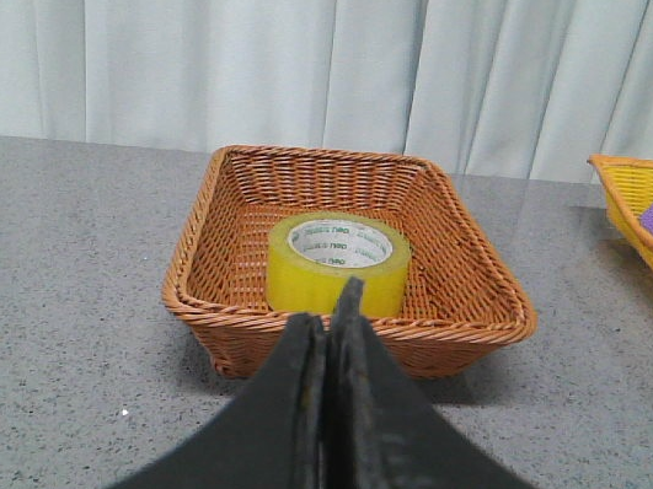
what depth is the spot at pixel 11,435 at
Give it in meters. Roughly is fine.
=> 0.35 m
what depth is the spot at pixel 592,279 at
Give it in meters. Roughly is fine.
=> 0.60 m
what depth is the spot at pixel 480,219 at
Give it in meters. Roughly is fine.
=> 0.72 m
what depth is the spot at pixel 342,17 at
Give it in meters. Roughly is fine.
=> 0.76 m
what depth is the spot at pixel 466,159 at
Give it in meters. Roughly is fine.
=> 0.86 m
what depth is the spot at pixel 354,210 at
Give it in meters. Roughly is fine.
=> 0.67 m
